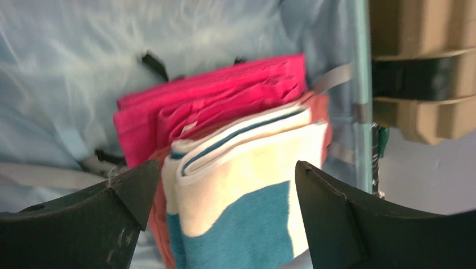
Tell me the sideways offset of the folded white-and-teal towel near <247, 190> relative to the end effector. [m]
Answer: 0.016 m right
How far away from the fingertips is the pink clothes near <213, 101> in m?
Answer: 0.112 m
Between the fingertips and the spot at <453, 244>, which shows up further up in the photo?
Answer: the fingertips
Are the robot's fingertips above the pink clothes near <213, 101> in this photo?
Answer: no
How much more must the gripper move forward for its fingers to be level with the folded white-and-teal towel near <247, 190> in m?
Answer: 0.026 m
